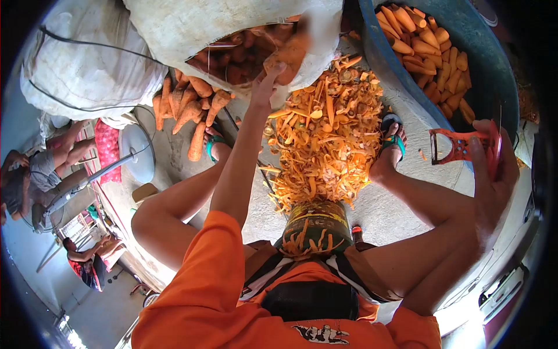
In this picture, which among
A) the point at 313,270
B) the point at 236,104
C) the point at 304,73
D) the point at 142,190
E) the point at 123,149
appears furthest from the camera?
the point at 123,149

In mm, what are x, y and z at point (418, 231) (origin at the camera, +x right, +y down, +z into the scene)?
(721, 276, 633)

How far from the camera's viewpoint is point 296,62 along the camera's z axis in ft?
1.179

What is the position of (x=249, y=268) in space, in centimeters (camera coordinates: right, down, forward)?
(-5.6, 22.7, 39.3)

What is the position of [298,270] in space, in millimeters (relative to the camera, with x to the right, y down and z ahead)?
(62, 227, 384)

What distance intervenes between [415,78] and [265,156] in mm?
659

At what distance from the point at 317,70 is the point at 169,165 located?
870 millimetres

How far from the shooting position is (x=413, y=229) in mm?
656

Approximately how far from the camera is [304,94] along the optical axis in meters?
0.577

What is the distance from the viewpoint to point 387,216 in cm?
67.5

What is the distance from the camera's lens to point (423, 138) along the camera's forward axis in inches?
20.49

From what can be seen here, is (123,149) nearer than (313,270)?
No

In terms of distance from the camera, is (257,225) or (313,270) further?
(257,225)

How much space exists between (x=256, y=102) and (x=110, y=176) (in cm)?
137.6

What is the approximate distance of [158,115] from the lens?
72.0 centimetres

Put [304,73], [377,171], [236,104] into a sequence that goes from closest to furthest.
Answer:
1. [304,73]
2. [377,171]
3. [236,104]

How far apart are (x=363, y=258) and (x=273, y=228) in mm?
564

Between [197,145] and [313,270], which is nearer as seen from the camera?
[313,270]

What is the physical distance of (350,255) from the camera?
0.379 metres

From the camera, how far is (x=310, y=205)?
65.4cm

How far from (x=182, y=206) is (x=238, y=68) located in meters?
0.482

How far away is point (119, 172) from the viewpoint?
1.048 metres

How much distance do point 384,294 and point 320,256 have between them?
22.0cm
